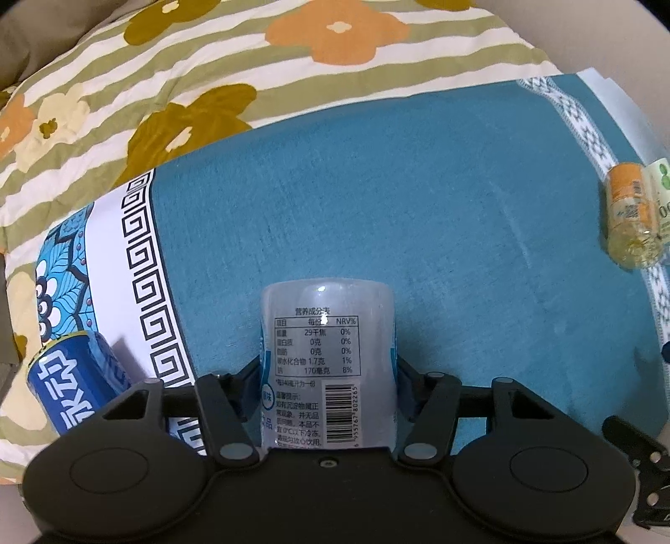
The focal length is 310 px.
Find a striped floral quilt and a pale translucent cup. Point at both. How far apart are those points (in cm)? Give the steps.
Striped floral quilt: at (251, 53), depth ≈ 44.4 cm
Pale translucent cup: at (326, 360), depth ≈ 10.6 cm
Offset in the image plane ≈ 48.6 cm
Depth offset = 44.4 - 10.6 = 33.8 cm
Straight-line distance = √(offset in the image plane² + depth offset²) = √(48.6² + 33.8²) = 59.2 cm
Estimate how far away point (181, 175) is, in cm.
19.4
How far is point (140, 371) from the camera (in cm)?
16.4
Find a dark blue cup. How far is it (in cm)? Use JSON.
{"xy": [76, 389], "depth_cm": 10.9}
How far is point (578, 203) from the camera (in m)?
0.199
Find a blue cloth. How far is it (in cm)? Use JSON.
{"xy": [376, 200], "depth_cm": 19.2}
